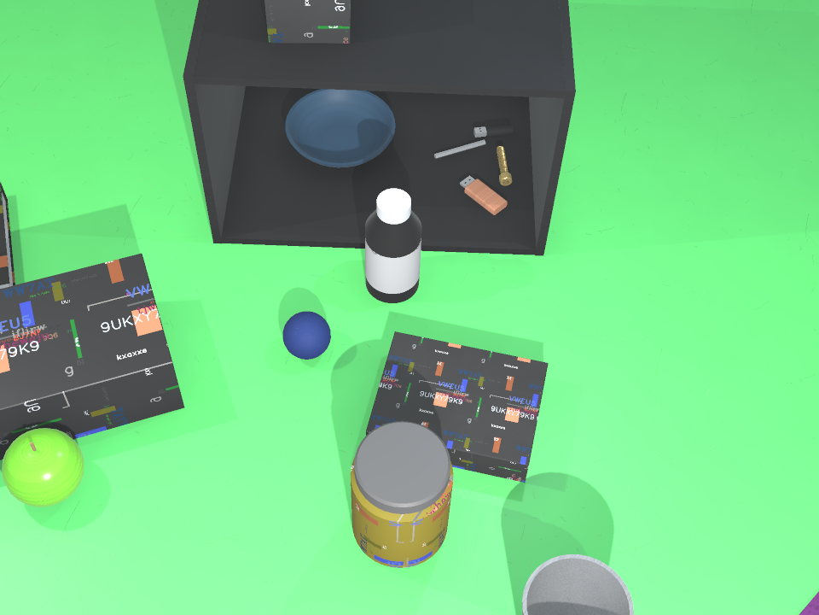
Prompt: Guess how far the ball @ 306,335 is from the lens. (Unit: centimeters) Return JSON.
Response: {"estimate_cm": 98.5}

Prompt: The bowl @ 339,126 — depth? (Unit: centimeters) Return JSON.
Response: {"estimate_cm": 117.0}

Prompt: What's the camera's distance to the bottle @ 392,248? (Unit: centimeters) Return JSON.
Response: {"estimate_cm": 99.0}

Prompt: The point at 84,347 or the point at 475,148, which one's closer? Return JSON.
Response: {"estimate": "point at 84,347"}

